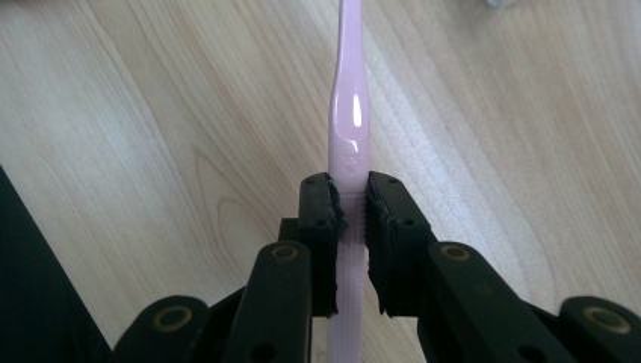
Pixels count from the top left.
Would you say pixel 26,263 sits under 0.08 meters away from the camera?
No.
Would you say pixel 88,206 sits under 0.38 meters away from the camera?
Yes.
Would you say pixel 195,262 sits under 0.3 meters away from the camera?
Yes.
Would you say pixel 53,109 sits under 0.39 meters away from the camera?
Yes.
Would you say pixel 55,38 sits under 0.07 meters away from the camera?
No.
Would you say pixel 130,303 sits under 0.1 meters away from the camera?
No.
